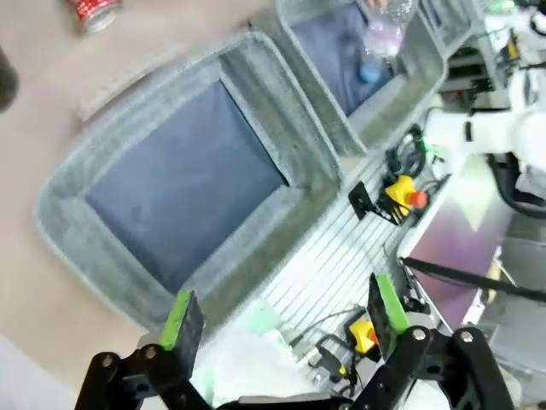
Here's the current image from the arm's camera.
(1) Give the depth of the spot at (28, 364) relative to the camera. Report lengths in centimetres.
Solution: 25.1 cm.
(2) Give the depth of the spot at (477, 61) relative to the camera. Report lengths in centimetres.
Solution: 172.4 cm.
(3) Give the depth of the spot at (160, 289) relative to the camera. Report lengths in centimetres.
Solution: 33.5 cm.
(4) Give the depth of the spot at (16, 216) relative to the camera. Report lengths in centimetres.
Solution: 24.2 cm.
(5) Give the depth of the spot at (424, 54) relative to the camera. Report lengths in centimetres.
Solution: 46.7 cm.
